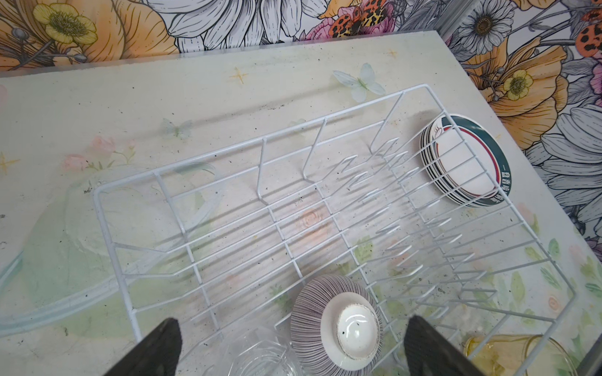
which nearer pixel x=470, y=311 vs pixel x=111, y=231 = pixel x=111, y=231
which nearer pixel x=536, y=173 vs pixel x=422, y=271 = pixel x=422, y=271
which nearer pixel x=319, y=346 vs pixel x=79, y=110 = pixel x=319, y=346
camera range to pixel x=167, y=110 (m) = 0.37
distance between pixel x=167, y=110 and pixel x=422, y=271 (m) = 0.46
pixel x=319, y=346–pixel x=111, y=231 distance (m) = 0.27
